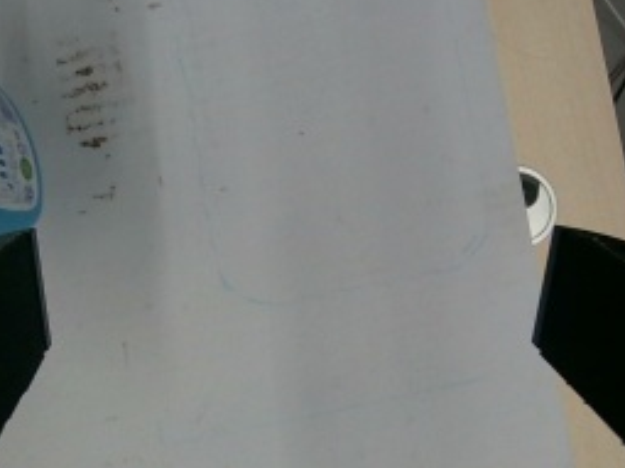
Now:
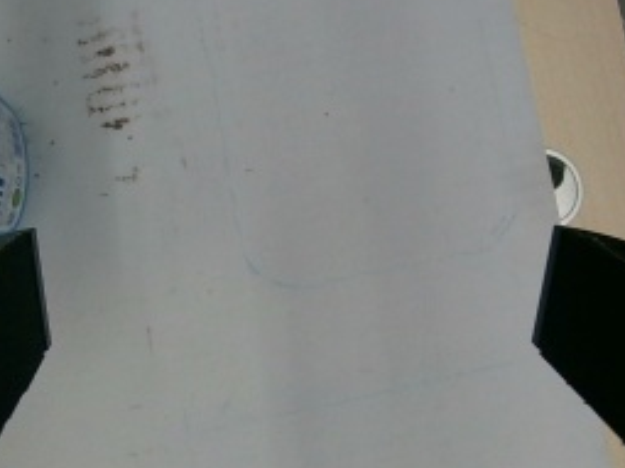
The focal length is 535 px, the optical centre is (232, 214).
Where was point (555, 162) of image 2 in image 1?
[529, 180]
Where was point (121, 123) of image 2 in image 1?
[99, 142]
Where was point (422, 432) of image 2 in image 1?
[391, 446]
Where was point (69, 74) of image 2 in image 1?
[49, 93]
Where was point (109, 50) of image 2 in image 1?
[87, 69]
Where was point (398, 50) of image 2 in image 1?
[373, 69]
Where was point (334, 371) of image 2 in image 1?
[305, 386]
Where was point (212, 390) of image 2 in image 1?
[185, 404]
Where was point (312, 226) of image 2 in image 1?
[286, 244]
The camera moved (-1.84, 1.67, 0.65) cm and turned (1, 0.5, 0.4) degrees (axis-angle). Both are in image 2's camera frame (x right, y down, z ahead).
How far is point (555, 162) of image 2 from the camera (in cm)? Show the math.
Match in image 1: (529, 180)
Lens distortion: small
Corrected for the turn = (529, 180) rotated by (-1, -0.5, -0.4) degrees = (522, 187)
Shift in x = 522 - 555 = -33 px
Pixels from centre = 522 - 232 = 290 px
Depth = (focal length × move right - pixels from centre × move ahead) / shift = (535 × (-1.84) - 290 × 0.65) / (-33) = (-984.4 - 188.5) / (-33) = -1172.9 / (-33) = 35.5 cm
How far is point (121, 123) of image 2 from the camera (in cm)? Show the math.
Match in image 1: (99, 142)
Lens distortion: small
Corrected for the turn = (99, 142) rotated by (-1, -0.5, -0.4) degrees = (94, 152)
Shift in y = 152 - 123 = 29 px
Pixels from centre = 152 - 214 = -62 px
Depth = (focal length × move down - pixels from centre × move ahead) / shift = (535 × 1.67 - (-62) × 0.65) / 29 = (893.45 - (-40.3)) / 29 = 933.75 / 29 = 32.2 cm
